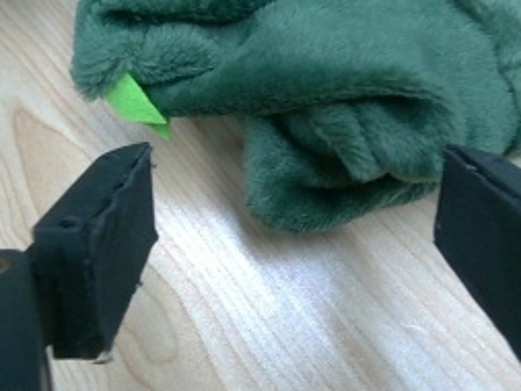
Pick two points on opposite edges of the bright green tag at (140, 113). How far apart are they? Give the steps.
Real span ≈ 1.8 cm
Endpoints: (114, 82), (155, 131)
Apparent span = sqrt((155 - 114)^2 + (131 - 82)^2) = 64 px
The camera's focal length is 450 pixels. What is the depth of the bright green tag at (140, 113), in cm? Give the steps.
Depth = focal length * real span / apparent span = 450 * 1.8 / 64 = 12.7 cm
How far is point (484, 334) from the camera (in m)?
0.132
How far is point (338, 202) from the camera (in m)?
0.124
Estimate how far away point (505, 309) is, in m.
0.076
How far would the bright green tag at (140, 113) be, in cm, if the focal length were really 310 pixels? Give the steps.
Depth = focal length * real span / apparent span = 310 * 1.8 / 64 = 8.7 cm
